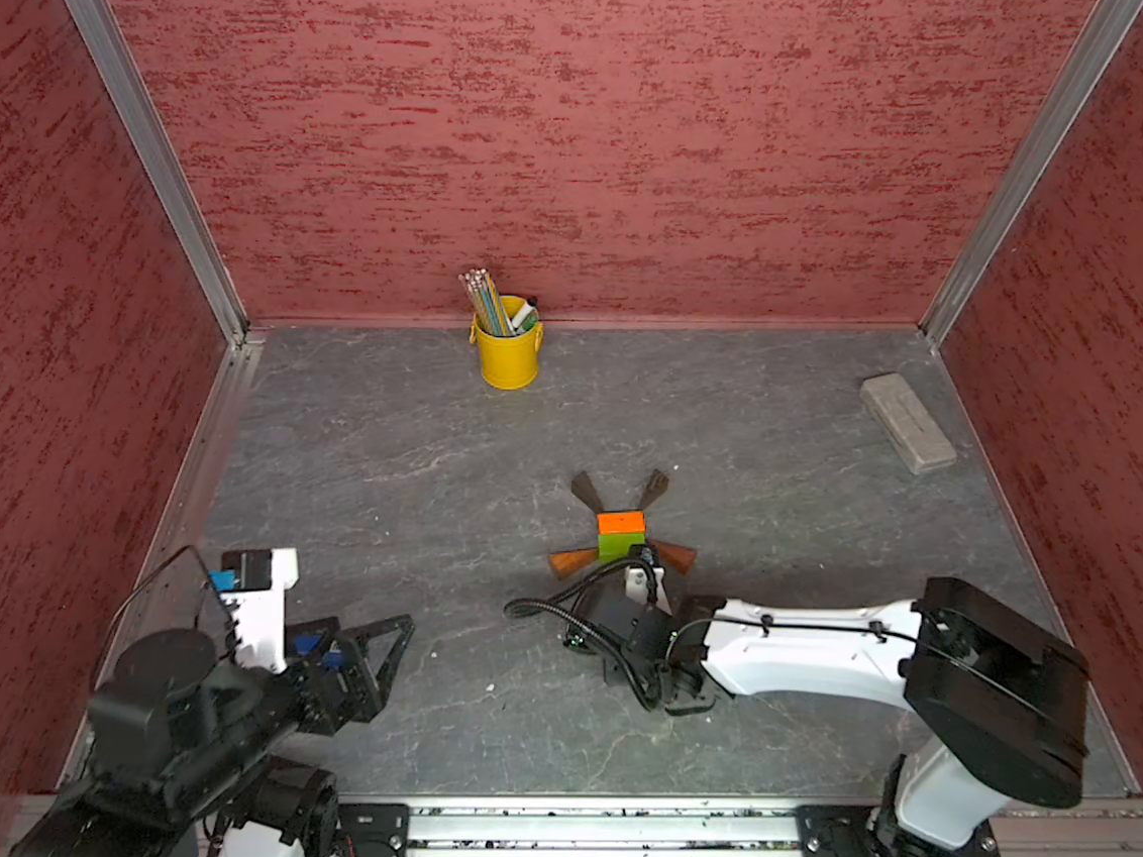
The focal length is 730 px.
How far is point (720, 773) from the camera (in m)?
0.806
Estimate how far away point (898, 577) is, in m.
0.958
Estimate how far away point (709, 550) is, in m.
0.980
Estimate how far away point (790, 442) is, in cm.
109.0
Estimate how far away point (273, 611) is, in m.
0.549
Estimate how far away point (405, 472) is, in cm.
104.7
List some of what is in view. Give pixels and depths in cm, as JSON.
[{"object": "orange rectangular block", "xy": [609, 522], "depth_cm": 97.0}, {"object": "dark triangle block", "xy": [583, 485], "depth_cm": 101.3}, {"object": "aluminium front rail", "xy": [453, 846], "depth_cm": 76.5}, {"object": "grey marbled pencil case", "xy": [899, 412], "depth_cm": 108.6}, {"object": "yellow metal pencil bucket", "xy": [509, 362], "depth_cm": 111.9}]
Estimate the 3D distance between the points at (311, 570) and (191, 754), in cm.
50.2
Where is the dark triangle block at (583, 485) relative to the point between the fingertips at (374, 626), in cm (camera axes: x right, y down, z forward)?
19.7, -7.7, 37.6
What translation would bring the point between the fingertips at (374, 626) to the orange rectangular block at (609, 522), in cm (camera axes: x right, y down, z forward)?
23.0, -3.3, 33.2
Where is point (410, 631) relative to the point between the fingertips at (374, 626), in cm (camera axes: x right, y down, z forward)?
3.8, -0.6, -3.2
